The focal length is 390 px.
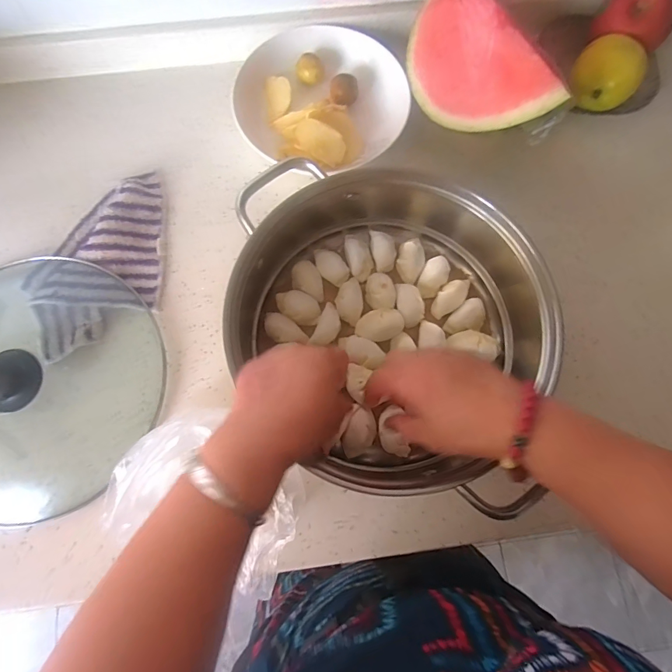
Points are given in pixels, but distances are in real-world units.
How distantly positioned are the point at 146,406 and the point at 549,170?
0.519 meters

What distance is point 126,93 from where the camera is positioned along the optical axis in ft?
1.587

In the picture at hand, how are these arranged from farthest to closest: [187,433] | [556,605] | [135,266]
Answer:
[556,605] > [135,266] > [187,433]

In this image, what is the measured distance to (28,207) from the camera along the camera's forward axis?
441 millimetres

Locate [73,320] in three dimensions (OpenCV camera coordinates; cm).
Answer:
(-26.9, -1.6, 40.0)

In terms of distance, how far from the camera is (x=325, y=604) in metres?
0.359

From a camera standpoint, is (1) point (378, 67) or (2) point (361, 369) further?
(1) point (378, 67)

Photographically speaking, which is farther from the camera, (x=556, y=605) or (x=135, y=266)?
(x=556, y=605)

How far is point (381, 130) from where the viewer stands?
0.445m

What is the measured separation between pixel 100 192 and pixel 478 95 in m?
0.426

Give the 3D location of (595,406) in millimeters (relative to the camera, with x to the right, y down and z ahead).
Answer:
(266, 73, 401)

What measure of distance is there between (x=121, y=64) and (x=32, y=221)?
0.724ft

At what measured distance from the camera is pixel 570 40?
0.504 meters

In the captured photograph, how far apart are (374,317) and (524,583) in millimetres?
1067

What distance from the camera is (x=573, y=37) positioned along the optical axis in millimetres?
502

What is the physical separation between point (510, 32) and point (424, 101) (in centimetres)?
9.4

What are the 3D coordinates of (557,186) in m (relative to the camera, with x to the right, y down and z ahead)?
(0.259, -0.174, 0.456)

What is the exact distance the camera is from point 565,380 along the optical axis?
411 mm

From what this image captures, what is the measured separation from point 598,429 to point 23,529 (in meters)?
0.481

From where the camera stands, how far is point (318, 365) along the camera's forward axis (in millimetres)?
273

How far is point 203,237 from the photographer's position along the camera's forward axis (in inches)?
17.19

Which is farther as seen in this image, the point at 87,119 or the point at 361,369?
the point at 87,119

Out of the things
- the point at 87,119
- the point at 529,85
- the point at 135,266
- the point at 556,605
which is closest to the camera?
the point at 529,85
